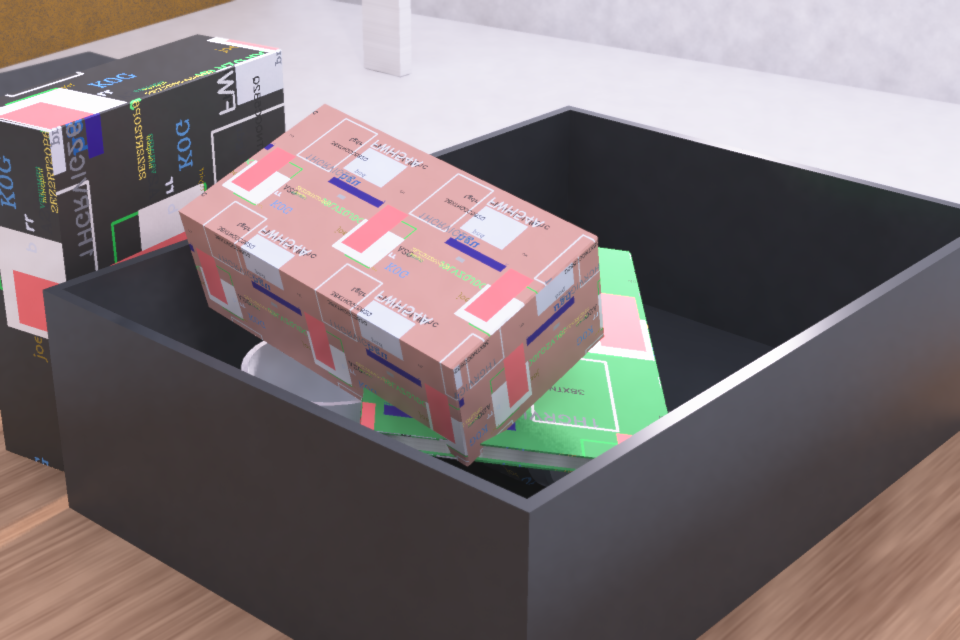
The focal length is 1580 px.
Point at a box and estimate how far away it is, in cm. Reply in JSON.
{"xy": [398, 276], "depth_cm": 68.7}
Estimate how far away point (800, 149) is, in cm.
329.5
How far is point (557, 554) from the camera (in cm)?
59.0
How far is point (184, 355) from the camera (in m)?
0.684
